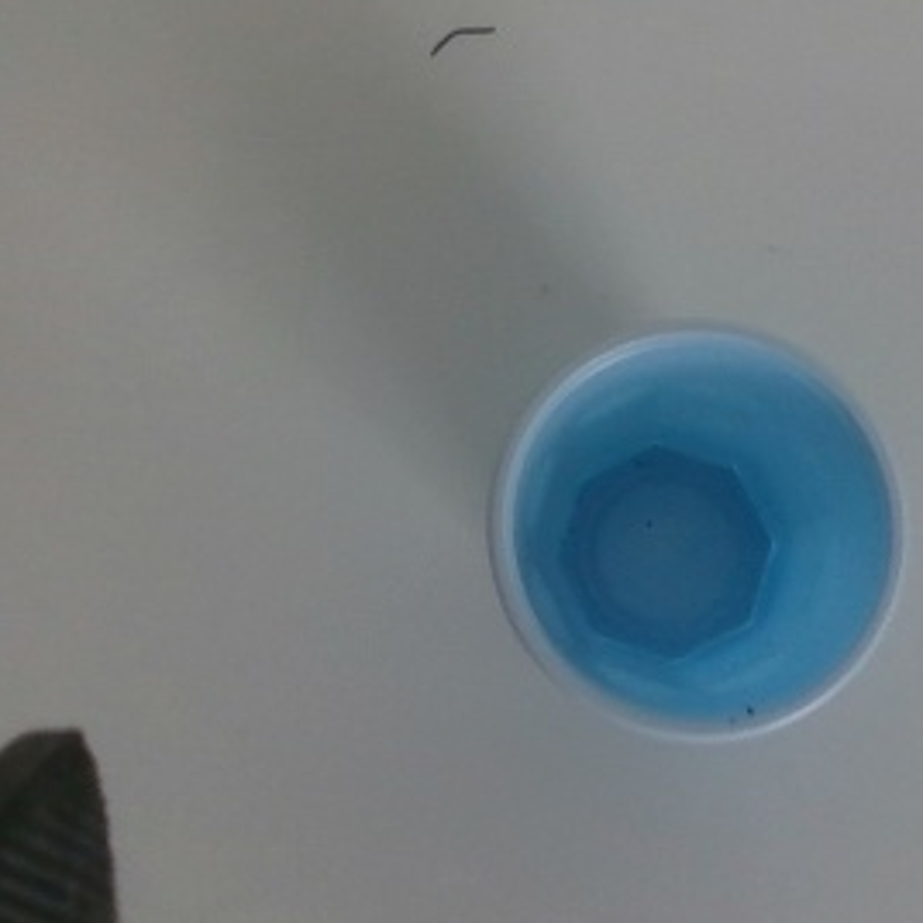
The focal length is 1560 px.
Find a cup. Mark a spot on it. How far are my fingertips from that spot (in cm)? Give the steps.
Where the fingertips would meet: pixel (598, 830), depth ≈ 11.9 cm
Cup: pixel (693, 532), depth ≈ 34.8 cm
Forward = object depth - fingertip depth = 34.8 - 11.9 = 22.9 cm
Right of the fingertips ≈ 2.9 cm
Down from the fingertips ≈ -0.7 cm
Straight-line distance = √(forward² + right² + down²) = √(22.9² + 2.9² + (-0.7)²) = 23.1 cm
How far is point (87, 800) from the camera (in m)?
0.113
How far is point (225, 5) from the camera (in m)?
0.374
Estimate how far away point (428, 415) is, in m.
0.354
